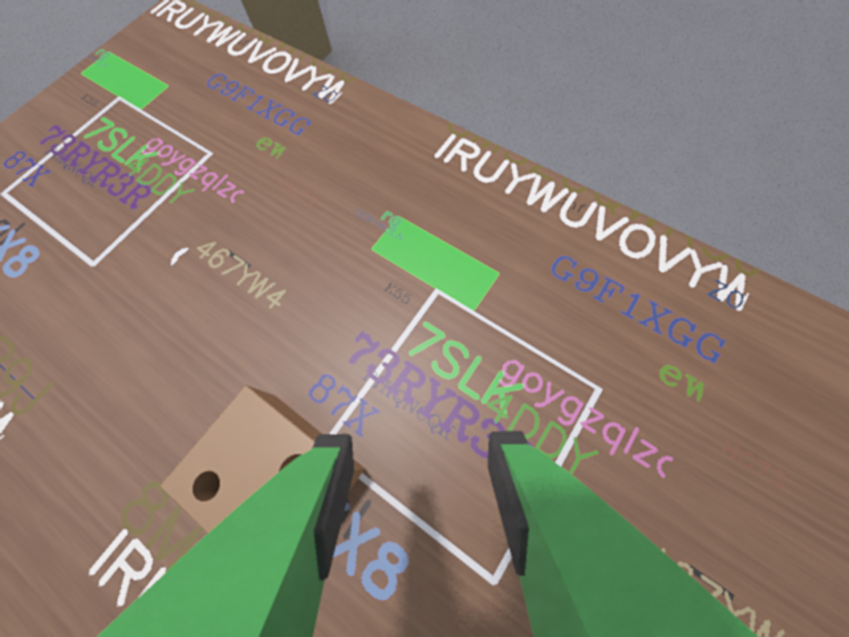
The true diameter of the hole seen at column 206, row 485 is 13 millimeters.
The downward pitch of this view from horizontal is 70°.
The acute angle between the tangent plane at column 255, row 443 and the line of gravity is 90°.
